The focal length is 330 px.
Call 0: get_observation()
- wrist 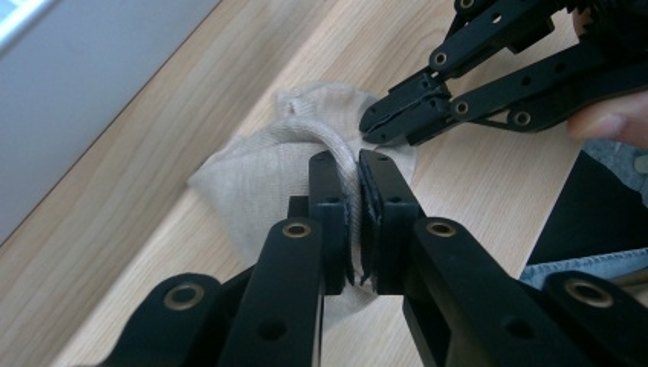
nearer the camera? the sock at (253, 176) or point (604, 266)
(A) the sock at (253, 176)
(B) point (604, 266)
A

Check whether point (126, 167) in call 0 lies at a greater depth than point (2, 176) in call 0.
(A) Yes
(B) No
A

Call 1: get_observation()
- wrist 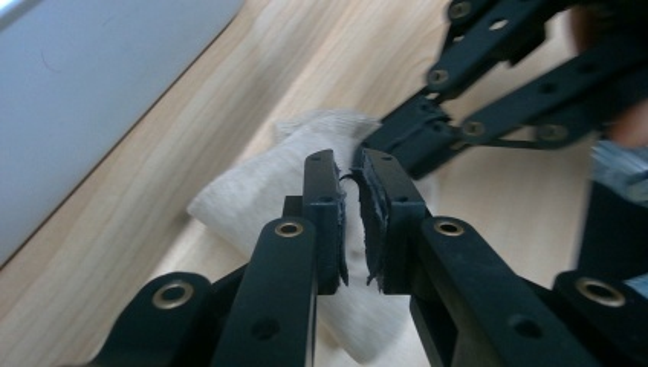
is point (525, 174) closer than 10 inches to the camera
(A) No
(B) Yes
B

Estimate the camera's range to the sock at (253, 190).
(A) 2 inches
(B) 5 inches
B

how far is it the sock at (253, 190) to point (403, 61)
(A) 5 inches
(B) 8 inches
A

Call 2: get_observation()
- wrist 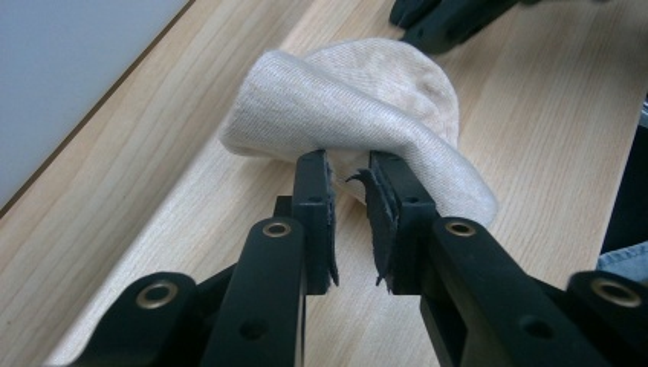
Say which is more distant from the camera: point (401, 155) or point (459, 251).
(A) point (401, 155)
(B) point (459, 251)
A

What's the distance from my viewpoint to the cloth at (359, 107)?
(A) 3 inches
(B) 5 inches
A

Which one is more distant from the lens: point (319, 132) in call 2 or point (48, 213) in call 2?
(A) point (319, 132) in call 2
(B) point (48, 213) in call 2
B

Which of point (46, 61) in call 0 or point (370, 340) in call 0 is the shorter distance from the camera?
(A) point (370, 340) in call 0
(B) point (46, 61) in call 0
B

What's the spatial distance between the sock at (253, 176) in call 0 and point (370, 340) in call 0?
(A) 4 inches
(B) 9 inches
A

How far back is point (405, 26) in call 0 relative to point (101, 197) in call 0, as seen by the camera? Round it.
2 inches.

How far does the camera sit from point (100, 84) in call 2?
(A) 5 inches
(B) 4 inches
A

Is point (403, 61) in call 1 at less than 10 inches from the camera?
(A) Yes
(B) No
A

